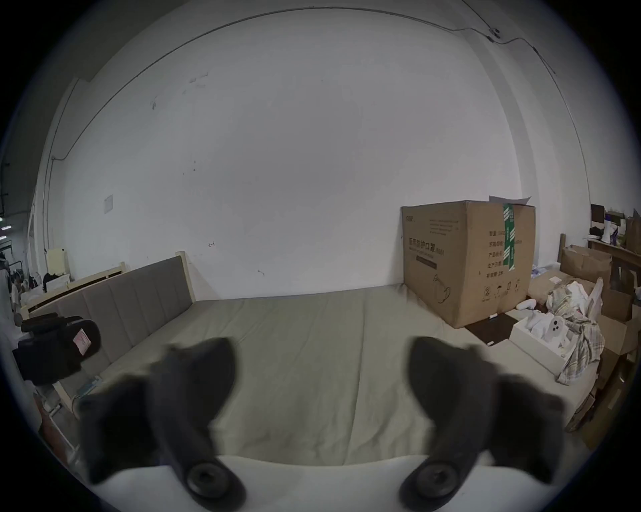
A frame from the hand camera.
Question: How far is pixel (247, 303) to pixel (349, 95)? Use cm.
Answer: 151.4 centimeters

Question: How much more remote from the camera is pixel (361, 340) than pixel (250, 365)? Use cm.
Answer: That's about 10.2 centimeters.

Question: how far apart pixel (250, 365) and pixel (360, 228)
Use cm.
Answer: Just about 93.0 centimeters.

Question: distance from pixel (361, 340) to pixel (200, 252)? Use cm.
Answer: It's about 115.4 centimeters.

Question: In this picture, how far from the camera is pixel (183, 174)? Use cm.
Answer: Pixel (183, 174) sits about 104.6 centimeters away.

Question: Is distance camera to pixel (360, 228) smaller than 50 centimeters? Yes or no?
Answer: No.

